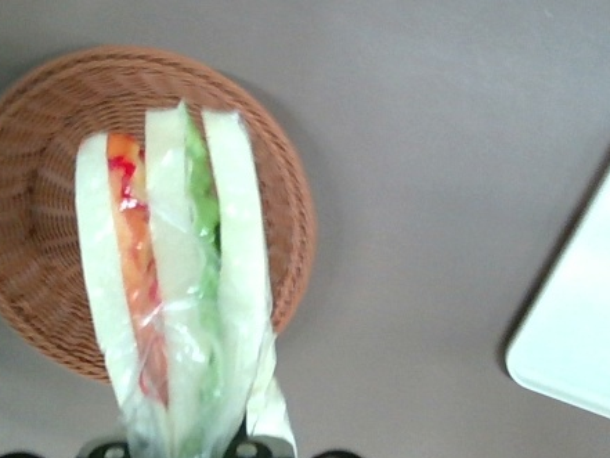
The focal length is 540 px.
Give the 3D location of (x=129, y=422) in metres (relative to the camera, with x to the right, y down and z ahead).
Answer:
(-0.042, 0.046, 0.127)

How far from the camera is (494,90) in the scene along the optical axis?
1.484ft

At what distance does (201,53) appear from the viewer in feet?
1.443

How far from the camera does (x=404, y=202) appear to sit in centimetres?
48.2

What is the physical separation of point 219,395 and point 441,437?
48.8 cm

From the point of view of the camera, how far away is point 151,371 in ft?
0.429

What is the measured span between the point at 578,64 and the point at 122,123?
382 mm

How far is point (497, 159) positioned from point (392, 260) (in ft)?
0.416

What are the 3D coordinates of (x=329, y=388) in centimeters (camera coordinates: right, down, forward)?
(2.4, 15.7, 54.1)

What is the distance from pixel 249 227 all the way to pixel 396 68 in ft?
1.120

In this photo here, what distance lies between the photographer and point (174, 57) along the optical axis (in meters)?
0.390

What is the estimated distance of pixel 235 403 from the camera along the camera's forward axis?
130mm

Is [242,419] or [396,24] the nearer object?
[242,419]

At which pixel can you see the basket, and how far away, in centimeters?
[18, 215], 46.1 centimeters

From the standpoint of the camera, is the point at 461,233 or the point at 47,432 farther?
the point at 47,432

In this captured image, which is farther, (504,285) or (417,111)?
(504,285)

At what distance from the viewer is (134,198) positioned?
14.4cm

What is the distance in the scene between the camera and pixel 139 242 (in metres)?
0.141
